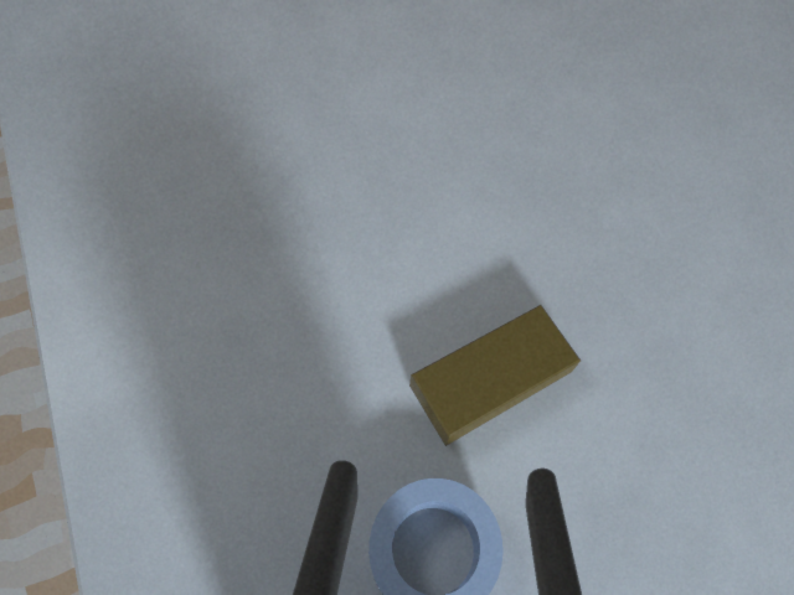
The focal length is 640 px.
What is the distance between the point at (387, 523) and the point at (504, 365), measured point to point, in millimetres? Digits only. 78
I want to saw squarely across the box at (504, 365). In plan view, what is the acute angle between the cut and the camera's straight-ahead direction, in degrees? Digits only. 29
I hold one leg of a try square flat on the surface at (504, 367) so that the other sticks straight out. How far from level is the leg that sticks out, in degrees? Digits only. 90
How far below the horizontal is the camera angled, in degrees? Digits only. 64
